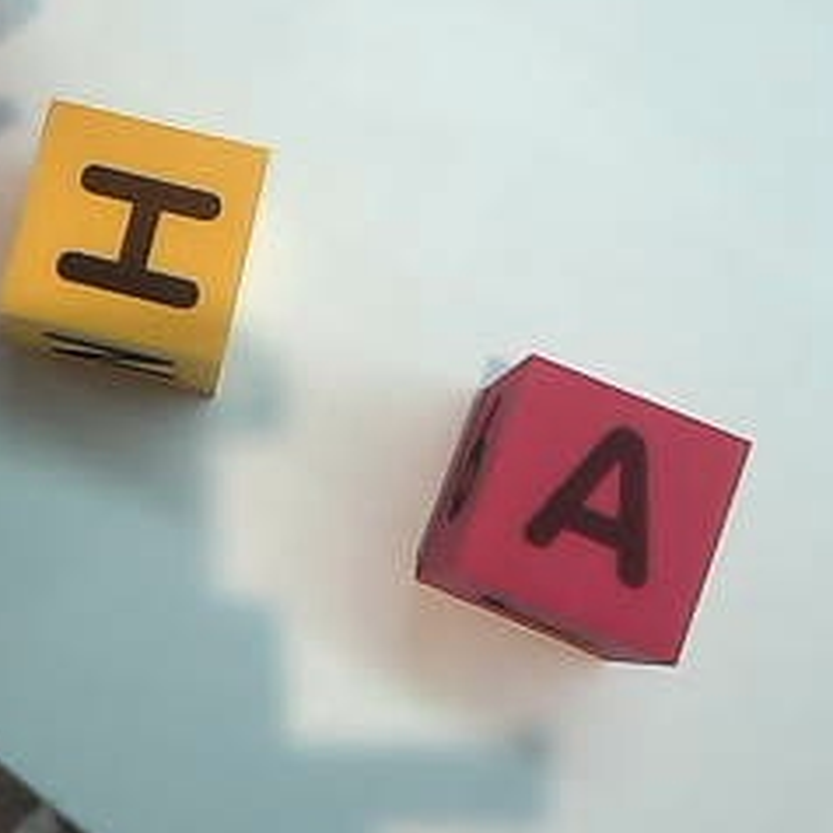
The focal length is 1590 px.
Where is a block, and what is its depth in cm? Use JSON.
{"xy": [138, 218], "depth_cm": 34.5}
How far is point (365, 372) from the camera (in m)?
0.392
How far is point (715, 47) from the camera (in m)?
0.412
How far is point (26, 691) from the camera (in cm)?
37.3
